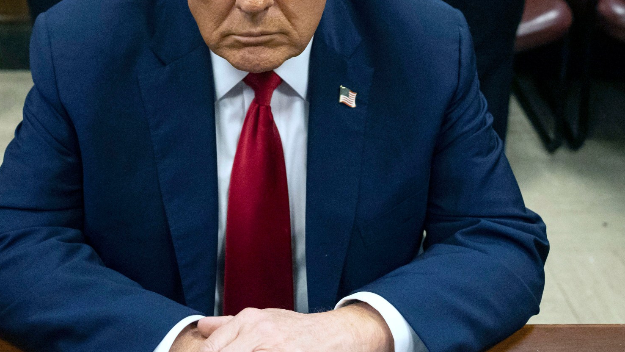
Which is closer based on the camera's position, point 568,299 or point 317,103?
point 317,103

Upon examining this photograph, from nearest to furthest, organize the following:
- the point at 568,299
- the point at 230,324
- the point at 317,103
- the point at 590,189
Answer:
the point at 230,324, the point at 317,103, the point at 568,299, the point at 590,189

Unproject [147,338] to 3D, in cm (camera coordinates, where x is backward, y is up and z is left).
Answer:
(-111, -20, 20)

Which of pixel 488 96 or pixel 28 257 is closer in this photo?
pixel 28 257

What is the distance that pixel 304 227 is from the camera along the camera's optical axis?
1.43 m

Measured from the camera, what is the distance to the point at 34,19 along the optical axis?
346 cm

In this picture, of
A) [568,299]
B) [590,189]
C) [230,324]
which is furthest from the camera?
[590,189]

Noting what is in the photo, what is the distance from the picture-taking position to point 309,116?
1370 millimetres

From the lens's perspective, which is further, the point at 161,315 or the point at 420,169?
the point at 420,169

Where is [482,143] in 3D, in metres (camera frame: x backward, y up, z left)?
(-1.41, 0.05, -0.25)

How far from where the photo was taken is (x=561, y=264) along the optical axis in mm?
2837

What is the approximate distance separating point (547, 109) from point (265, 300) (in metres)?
2.62

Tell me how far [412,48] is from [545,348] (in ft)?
1.60

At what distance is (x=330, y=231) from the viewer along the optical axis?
1.39m

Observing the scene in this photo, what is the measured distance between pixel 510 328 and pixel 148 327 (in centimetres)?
45

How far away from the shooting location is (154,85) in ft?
4.39

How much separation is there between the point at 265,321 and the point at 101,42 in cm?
51

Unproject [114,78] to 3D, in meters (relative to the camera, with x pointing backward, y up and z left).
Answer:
(-1.33, 0.14, 0.29)

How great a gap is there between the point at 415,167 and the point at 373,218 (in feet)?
0.33

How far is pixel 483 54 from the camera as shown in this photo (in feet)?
9.60

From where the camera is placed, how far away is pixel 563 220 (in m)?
3.06

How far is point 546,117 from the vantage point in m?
3.73

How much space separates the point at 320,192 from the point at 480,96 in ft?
1.00
